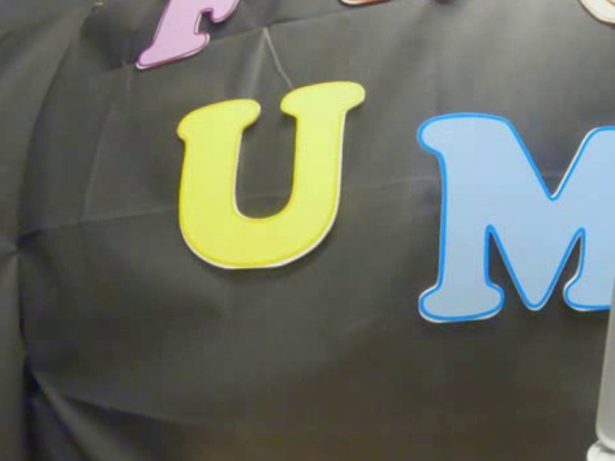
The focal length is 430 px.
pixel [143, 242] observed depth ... 71.4 cm
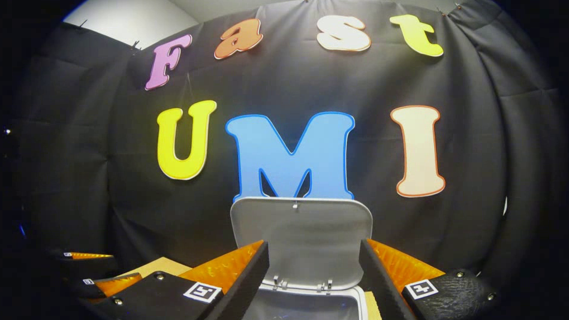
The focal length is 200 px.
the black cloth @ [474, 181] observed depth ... 35.7 cm
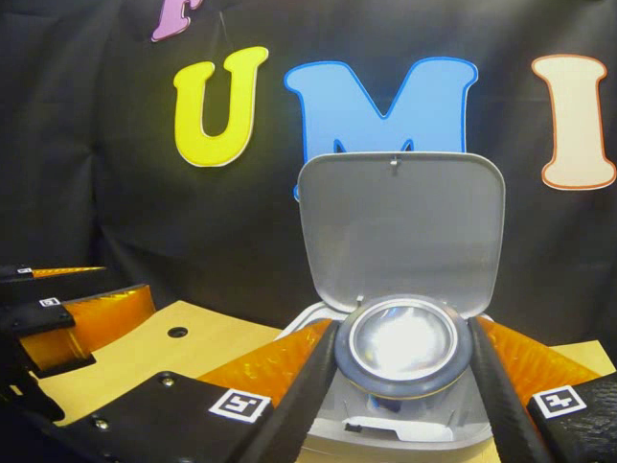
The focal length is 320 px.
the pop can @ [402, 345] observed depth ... 12.3 cm
